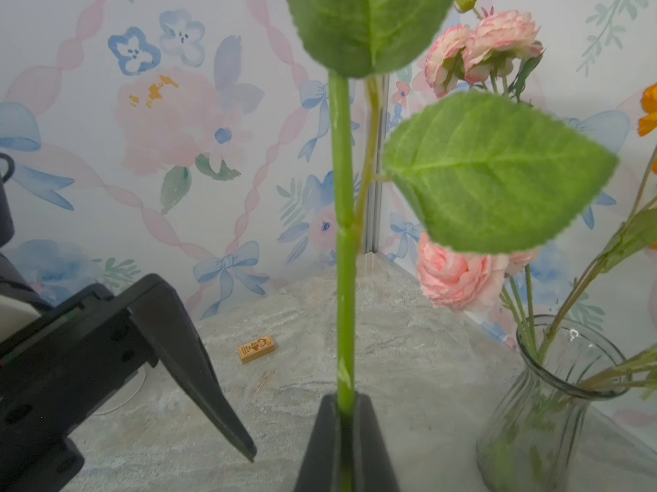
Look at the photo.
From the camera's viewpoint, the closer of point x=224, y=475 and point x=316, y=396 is point x=224, y=475.
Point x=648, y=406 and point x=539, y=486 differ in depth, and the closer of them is point x=539, y=486.
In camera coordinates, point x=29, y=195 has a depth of 50.8 cm.
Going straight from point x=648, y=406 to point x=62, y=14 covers 96.4 cm.
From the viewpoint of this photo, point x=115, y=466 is 46.5 cm away.
